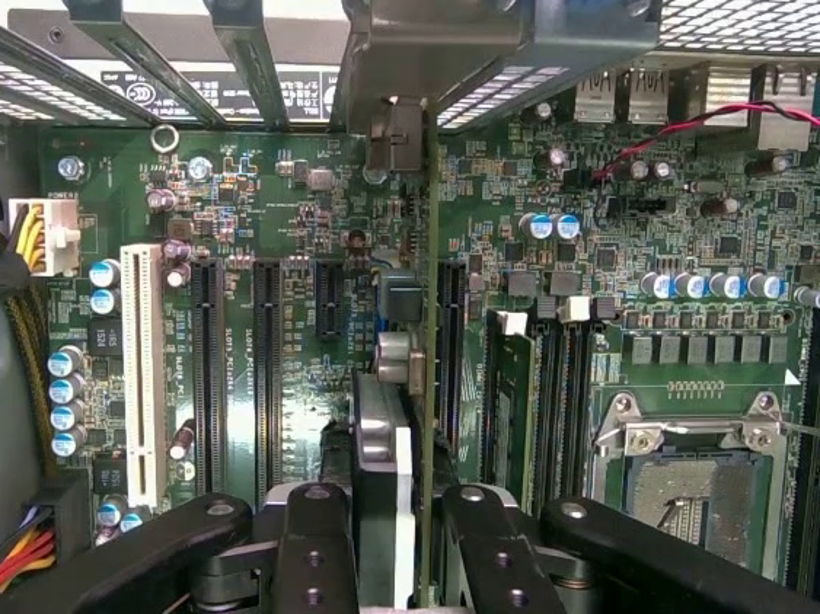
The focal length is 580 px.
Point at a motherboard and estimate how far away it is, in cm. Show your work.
Location: (621, 348)
Edge pixels: (49, 323), (807, 356)
Apparent span = sqrt((807 - 49)^2 + (356 - 323)^2) = 759 px
Real span: about 27.3 cm
Depth = focal length * real span / apparent span = 580 * 27.3 / 759 = 20.9 cm
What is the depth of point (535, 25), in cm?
8.6
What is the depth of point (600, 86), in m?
0.180
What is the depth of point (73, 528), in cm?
18.3
